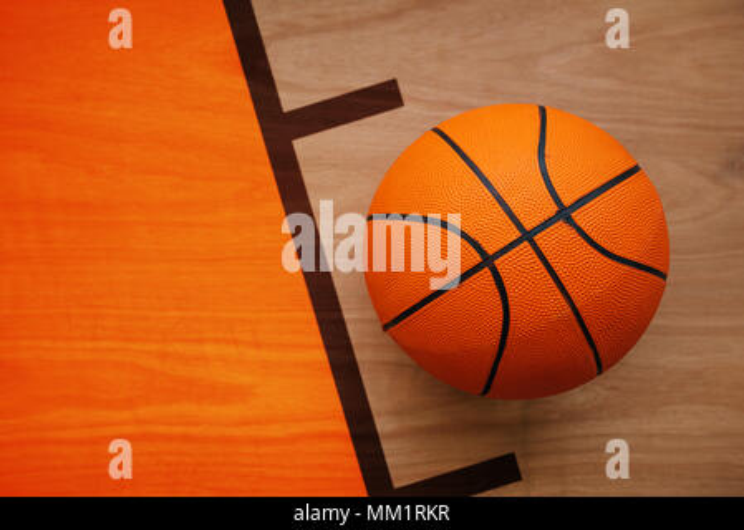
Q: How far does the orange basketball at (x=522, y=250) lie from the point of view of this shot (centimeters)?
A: 63.3
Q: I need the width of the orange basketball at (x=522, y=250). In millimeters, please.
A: 239
